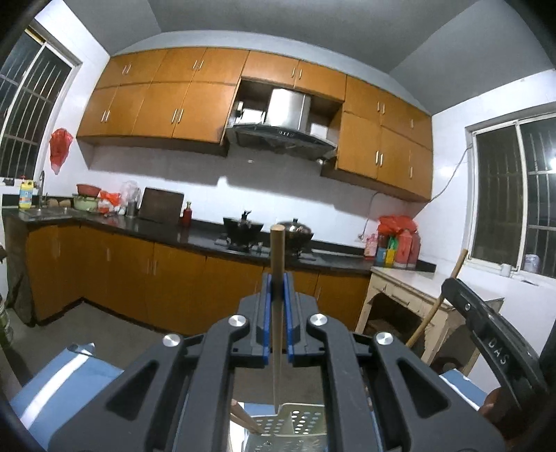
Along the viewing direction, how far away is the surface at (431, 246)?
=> ~1.68 meters.
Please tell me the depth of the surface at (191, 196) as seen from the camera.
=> ~1.82 meters.
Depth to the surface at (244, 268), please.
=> ~1.35 meters.
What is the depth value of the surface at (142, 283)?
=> ~1.26 meters.
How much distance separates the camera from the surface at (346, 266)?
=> ~1.47 meters.
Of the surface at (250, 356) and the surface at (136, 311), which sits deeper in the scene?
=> The surface at (136, 311).
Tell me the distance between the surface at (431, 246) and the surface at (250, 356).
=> ~2.21 meters.
